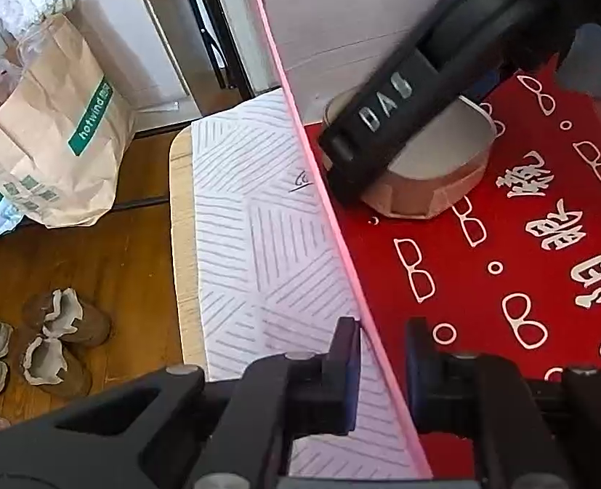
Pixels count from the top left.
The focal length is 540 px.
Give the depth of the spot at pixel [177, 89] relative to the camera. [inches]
Looks like 50.0 in.
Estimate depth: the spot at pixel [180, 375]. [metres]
It's 0.094 m away.
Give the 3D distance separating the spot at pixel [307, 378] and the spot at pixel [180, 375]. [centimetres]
About 2.5 cm apart.
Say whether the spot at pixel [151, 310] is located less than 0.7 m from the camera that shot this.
No.
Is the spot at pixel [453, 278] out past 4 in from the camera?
Yes.
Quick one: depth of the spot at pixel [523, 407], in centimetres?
The depth is 7.8 cm.
